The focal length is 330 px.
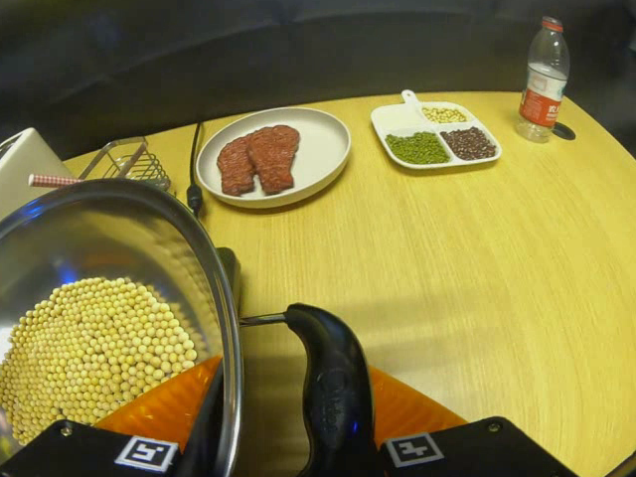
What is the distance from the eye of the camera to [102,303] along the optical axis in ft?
0.617

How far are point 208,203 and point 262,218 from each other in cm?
8.4

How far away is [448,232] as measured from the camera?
31.7cm

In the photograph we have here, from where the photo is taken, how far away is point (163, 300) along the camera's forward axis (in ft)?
0.619

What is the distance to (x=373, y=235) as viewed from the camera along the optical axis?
328 mm

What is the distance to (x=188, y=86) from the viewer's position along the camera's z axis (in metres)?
0.446

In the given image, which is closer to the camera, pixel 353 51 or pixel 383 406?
pixel 383 406

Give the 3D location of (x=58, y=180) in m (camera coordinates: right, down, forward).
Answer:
(-0.264, -0.068, 0.243)

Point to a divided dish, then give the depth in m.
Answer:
(436,136), 0.399 m

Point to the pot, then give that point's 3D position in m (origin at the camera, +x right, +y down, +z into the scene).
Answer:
(83,333), at (-0.161, 0.079, 0.171)

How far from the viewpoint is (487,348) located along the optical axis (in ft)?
0.767

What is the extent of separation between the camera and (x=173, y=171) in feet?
1.406

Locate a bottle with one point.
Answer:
(543, 79)

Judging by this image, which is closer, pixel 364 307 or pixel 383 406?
pixel 383 406

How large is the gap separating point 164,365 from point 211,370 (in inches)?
2.68

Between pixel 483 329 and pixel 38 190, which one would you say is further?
pixel 38 190

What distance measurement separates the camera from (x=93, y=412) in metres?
0.133

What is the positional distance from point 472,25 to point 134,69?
56.9 cm

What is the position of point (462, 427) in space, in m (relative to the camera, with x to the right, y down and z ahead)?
(0.045, 0.062, 0.070)

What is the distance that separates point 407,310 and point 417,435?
206mm
